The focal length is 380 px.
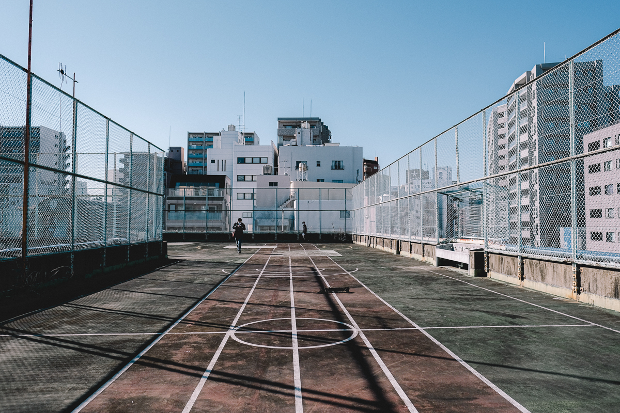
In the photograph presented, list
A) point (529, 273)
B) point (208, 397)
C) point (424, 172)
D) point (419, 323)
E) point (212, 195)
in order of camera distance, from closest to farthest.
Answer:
point (208, 397), point (419, 323), point (529, 273), point (424, 172), point (212, 195)

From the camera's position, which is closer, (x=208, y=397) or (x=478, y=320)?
(x=208, y=397)

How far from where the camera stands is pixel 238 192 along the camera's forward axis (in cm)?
7144

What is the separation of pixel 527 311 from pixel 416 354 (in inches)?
156

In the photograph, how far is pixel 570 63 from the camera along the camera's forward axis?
8914mm

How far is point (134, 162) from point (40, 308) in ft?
27.7

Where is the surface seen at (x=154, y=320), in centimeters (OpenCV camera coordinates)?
(-290, 213, 718)

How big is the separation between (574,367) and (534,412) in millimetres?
1612

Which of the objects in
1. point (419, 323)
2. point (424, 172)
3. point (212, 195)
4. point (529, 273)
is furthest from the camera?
point (212, 195)

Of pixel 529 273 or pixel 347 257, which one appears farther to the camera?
pixel 347 257

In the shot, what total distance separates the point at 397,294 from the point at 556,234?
13.8ft

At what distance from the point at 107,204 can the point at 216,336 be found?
900 cm

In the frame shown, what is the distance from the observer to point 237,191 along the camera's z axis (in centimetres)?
7569

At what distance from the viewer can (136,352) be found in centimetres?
539

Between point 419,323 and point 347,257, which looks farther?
point 347,257

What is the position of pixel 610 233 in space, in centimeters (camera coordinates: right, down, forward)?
(612, 55, 783)

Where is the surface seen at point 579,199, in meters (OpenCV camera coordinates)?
(6.07, -0.16, 8.67)

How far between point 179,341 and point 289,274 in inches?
297

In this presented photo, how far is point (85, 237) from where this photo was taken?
11.7 metres

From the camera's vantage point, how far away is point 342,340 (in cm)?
583

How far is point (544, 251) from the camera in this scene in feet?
33.2

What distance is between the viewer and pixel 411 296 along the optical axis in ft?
31.1

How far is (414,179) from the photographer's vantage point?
20.0m
